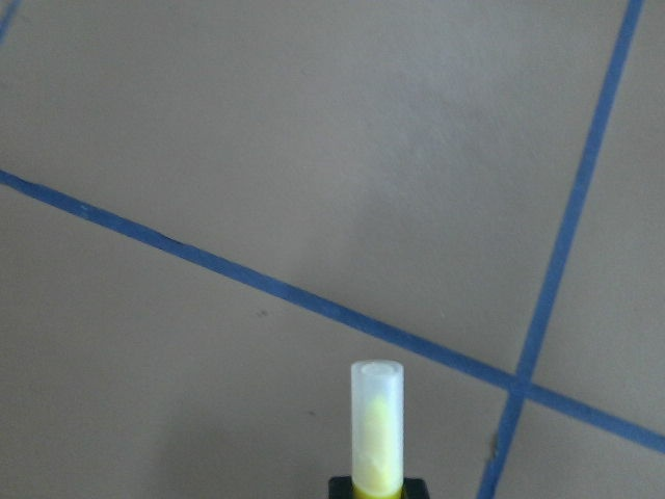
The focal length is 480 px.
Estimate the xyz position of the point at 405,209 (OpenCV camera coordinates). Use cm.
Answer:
(4.5, -2.4, 30.2)

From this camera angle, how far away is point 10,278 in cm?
29.3

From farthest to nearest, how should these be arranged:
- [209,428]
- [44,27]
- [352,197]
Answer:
[44,27], [352,197], [209,428]

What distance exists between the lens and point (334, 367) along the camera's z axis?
0.932 feet

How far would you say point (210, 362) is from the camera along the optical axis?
0.284 metres

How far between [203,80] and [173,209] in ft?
0.292

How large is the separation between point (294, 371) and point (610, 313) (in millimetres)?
194

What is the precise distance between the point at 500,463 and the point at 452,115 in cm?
21.3

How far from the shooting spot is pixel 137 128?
0.311 m

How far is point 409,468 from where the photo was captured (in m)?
0.274

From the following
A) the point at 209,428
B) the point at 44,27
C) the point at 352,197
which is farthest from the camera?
the point at 44,27

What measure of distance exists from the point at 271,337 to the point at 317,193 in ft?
0.305

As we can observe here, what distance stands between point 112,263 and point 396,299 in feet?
0.575

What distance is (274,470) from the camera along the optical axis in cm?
27.3

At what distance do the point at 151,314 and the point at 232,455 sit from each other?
9.6cm

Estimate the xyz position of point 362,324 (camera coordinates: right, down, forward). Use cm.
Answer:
(1.7, 4.6, 28.8)

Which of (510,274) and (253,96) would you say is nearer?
(510,274)

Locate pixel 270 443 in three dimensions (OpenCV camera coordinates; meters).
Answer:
(-0.036, 0.112, 0.276)

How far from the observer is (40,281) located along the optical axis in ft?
0.962

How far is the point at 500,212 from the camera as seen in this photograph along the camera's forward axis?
301 mm

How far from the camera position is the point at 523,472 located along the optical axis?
274mm

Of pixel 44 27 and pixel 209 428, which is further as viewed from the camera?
pixel 44 27

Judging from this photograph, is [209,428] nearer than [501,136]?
Yes
